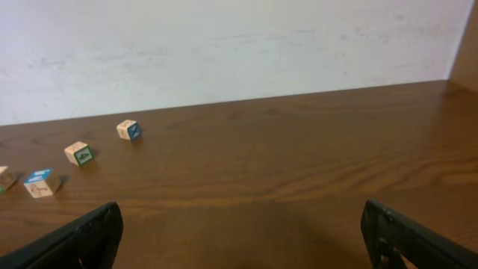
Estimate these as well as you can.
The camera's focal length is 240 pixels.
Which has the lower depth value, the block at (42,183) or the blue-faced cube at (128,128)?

the block

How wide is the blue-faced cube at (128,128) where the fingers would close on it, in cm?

~4.1 centimeters

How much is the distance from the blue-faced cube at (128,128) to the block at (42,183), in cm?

~16.8 centimeters

